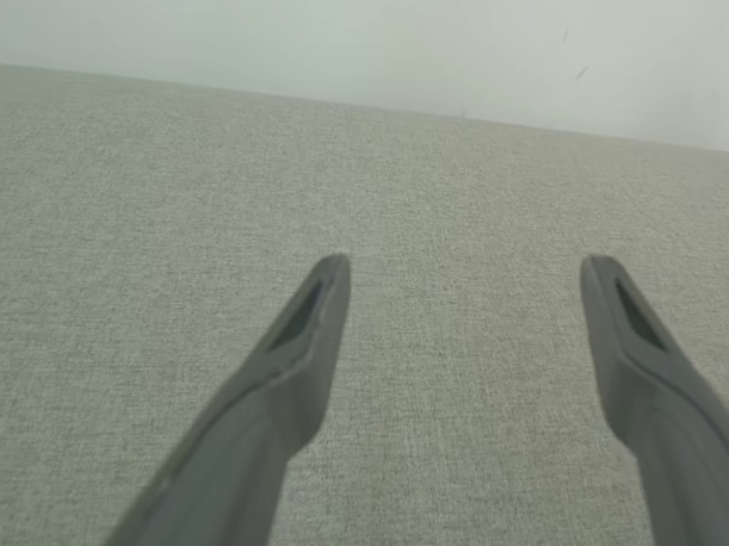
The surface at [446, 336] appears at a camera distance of 253 mm.
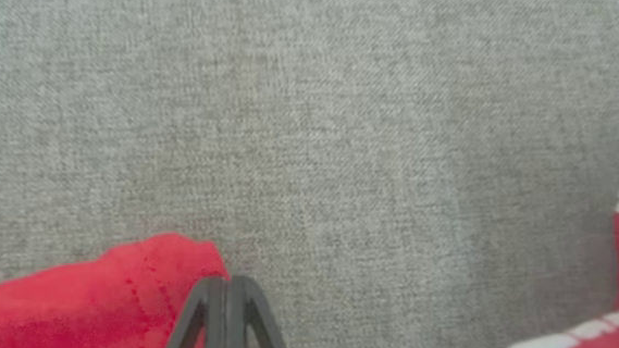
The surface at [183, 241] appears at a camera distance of 106 mm.
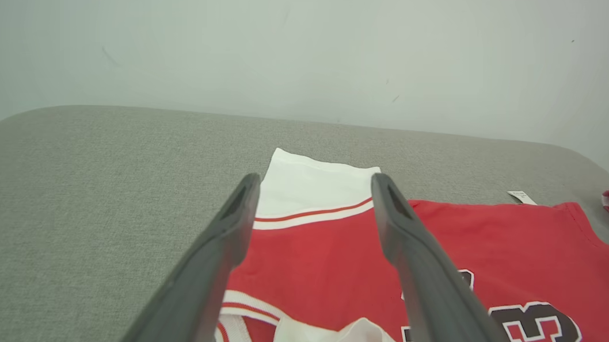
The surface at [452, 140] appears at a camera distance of 478 mm.
